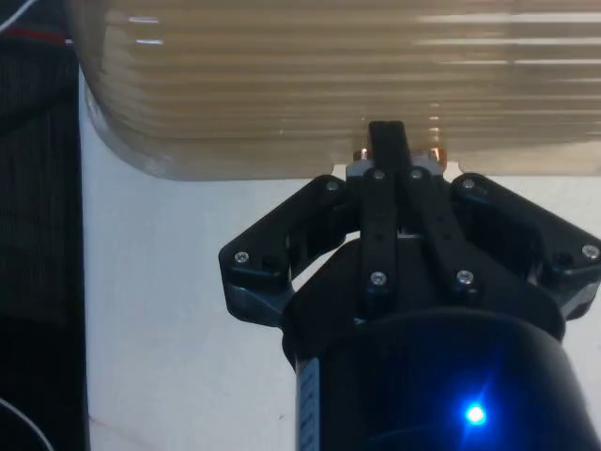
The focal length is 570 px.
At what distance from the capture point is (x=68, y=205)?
142.9 centimetres

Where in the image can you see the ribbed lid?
(319, 85)

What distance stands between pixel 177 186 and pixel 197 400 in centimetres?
26.0

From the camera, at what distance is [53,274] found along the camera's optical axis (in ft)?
5.004

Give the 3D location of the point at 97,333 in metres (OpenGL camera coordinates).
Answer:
(-0.221, -0.105, -0.620)

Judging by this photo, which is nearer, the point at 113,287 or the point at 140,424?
the point at 113,287

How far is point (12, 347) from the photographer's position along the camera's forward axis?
160.5 cm

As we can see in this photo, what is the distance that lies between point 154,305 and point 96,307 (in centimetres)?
6.3

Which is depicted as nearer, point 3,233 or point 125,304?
point 125,304

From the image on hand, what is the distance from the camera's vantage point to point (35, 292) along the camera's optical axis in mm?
1554

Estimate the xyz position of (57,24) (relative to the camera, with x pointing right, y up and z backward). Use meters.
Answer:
(-0.539, 0.464, -1.271)

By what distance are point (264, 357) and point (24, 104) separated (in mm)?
584

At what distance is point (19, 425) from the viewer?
1.296m

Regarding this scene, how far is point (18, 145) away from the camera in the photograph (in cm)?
137.3

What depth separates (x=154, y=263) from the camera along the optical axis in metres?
0.578

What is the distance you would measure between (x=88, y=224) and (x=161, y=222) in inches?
2.90

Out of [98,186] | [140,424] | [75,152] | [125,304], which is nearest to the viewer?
[98,186]

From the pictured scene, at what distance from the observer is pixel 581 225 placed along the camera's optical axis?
529mm
